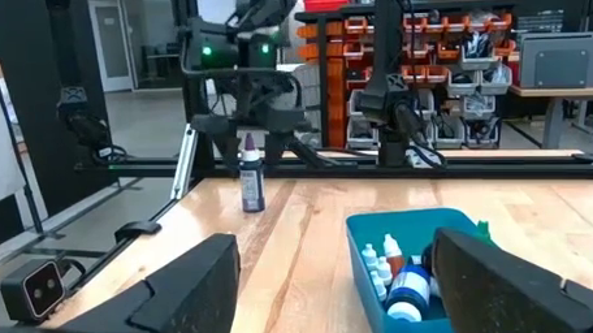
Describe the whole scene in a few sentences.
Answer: A robot workspace has a light wooden table with a teal container of small bottles on the right and a dark-labelled bottle standing further back on the left. Black robot parts reach in from the bottom edge and from above the far side of the table. Behind the table are black frame bars, shelves of orange and clear bins, and a doorway on the left.
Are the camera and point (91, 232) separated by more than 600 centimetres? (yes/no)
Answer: no
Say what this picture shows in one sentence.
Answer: It shows a robot's view of a wooden worktable in a workshop, with small bottles and other robot equipment around it.
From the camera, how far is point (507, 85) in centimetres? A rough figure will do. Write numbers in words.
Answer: two hundred five centimetres
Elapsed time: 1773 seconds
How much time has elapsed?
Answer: The elapsed time is 1773 seconds.
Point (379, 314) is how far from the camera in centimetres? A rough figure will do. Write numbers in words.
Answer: thirty-two centimetres
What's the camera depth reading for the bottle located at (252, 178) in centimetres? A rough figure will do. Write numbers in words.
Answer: sixty-two centimetres
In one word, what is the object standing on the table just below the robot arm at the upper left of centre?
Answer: Bottle
